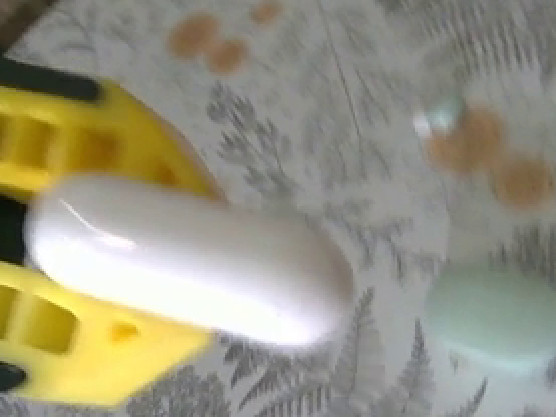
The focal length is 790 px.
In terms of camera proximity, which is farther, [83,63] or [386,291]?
[83,63]

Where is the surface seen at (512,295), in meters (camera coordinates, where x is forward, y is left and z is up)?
(0.336, -0.097, -0.037)

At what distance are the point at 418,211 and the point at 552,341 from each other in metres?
0.105

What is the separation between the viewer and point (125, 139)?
0.517 feet

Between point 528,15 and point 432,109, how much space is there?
72 millimetres

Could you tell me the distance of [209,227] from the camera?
0.136m

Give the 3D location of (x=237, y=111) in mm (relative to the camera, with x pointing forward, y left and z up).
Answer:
(490, 26, 59)

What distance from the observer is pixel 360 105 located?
1.487 ft

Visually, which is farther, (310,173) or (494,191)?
(310,173)

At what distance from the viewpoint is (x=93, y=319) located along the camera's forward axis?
5.86 inches

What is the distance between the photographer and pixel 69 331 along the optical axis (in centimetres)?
15.3

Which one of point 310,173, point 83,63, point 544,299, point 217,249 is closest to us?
point 217,249

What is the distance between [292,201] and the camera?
0.440 meters

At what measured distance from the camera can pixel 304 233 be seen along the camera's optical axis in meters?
0.138

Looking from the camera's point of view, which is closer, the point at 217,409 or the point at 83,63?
the point at 217,409

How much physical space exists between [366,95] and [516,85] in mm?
81

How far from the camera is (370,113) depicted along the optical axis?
0.448 metres

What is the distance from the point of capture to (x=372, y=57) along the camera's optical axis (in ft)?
1.534

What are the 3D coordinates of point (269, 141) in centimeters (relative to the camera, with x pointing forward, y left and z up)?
(46.8, 0.6, 3.9)

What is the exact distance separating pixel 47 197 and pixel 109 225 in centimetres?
1.4

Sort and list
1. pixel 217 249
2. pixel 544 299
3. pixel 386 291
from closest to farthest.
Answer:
pixel 217 249 < pixel 544 299 < pixel 386 291

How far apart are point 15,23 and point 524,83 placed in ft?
1.563

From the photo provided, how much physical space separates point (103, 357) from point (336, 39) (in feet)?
1.210
